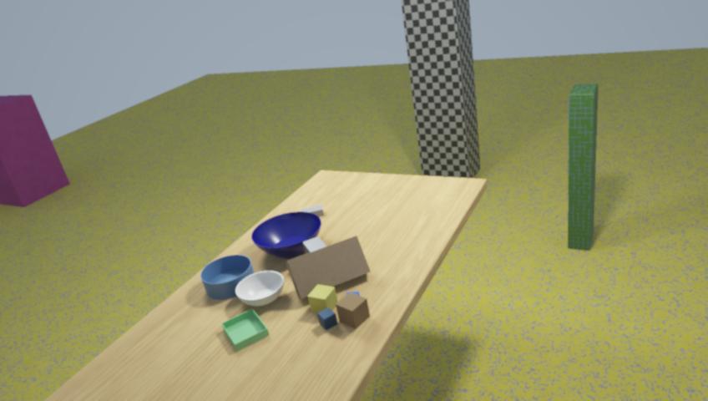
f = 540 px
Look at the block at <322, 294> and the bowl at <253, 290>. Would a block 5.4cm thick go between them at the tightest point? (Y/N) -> Y
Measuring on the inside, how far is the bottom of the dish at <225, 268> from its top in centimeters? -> 4.2
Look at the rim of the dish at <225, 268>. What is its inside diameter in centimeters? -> 11.8
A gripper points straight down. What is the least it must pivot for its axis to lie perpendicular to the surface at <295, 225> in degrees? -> 51
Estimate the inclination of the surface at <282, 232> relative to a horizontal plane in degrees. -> 46
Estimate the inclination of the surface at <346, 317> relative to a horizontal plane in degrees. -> 90
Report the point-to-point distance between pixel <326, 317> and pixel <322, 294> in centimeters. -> 6.1
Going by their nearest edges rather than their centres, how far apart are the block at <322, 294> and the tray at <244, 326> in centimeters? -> 10.1
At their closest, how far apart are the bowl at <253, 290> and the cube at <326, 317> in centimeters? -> 12.7
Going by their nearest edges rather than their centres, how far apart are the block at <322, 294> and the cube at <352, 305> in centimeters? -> 3.4
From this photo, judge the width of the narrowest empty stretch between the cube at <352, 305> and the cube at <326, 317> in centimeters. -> 0.6
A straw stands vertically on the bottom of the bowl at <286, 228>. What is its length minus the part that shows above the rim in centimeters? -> 5.4
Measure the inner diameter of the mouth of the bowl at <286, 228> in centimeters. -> 18.0
